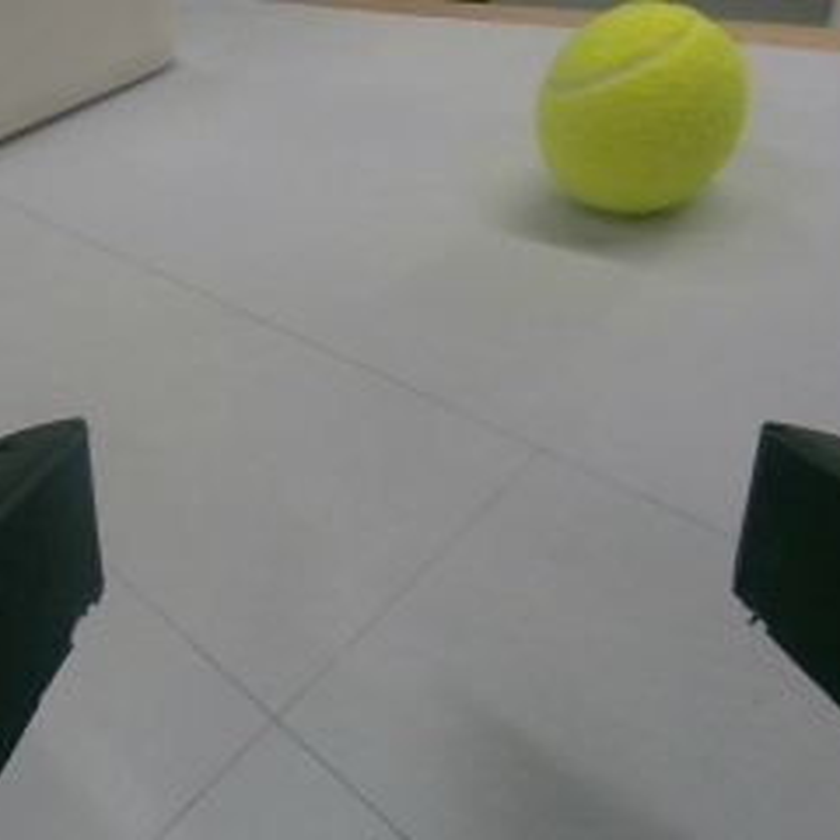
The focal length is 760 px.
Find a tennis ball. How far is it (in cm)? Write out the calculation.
Position in the image: (642, 99)
Endpoints: (540, 108), (743, 108)
Size in pixels = 743 - 540 = 203 px
Real size ≈ 6.1 cm
Distance from the camera = focal length × real size / size in pixels = 760 × 6.1 / 203 = 22.8 cm
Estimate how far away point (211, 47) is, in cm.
49.9
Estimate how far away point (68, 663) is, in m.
0.165
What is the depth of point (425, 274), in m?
0.261
